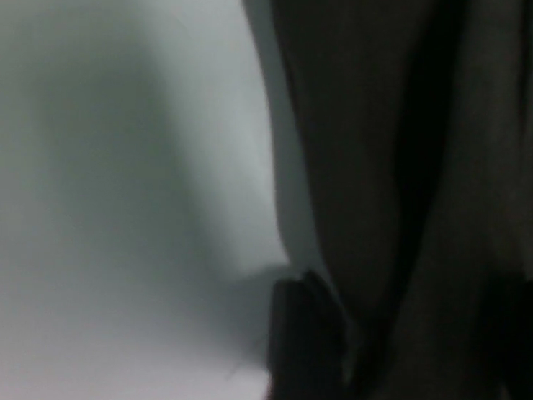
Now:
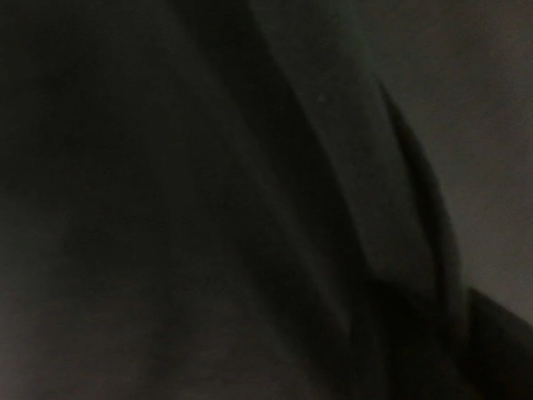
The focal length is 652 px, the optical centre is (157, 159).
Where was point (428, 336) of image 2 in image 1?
on the gripper
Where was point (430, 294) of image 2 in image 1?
on the gripper
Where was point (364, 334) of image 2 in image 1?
on the gripper
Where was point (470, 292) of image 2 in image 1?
on the gripper
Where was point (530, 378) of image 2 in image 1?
on the gripper
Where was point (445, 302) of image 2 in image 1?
on the gripper
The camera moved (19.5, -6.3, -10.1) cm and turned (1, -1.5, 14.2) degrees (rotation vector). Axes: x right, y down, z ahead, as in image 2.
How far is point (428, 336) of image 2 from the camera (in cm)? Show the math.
Same point in image 1: it moves with the camera, so can't triangulate
Estimated depth: about 9.8 cm
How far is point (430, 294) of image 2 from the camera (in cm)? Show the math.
Same point in image 1: it moves with the camera, so can't triangulate
Estimated depth: about 12.0 cm
